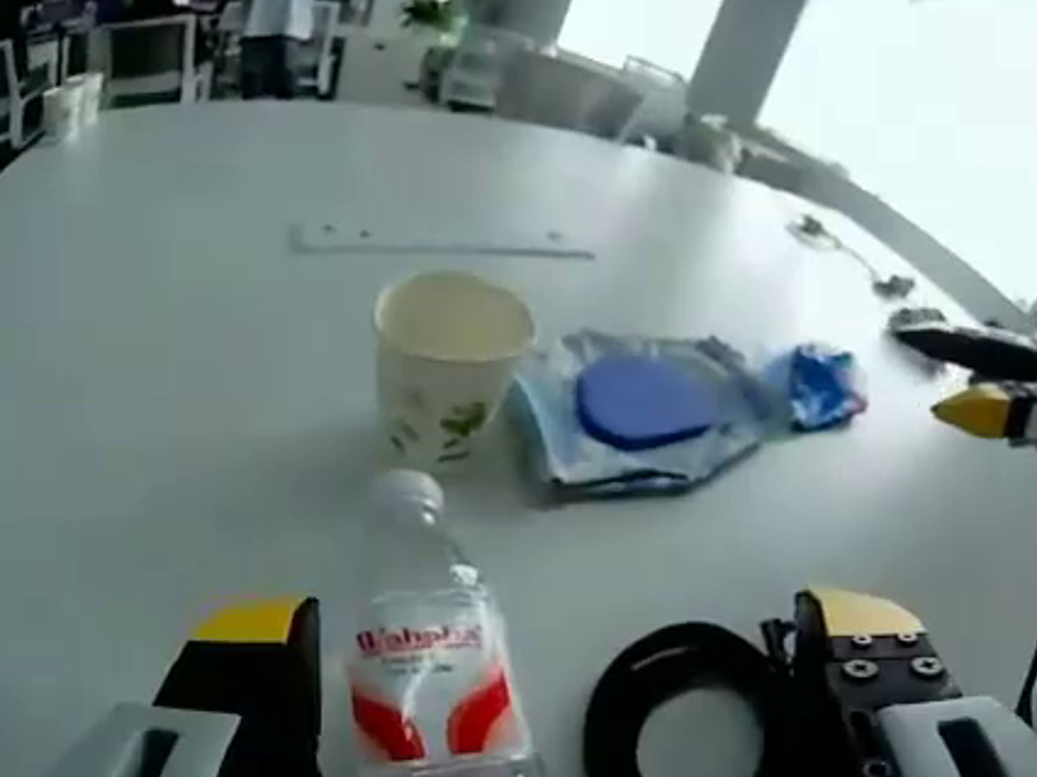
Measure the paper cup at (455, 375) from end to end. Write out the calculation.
Actual size ~ 8.9 cm
Endpoints: (455, 271), (455, 459)
Apparent size = 459 - 271 = 188 px
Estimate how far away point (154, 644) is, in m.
0.14
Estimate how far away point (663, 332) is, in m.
0.44
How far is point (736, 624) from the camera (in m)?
0.23
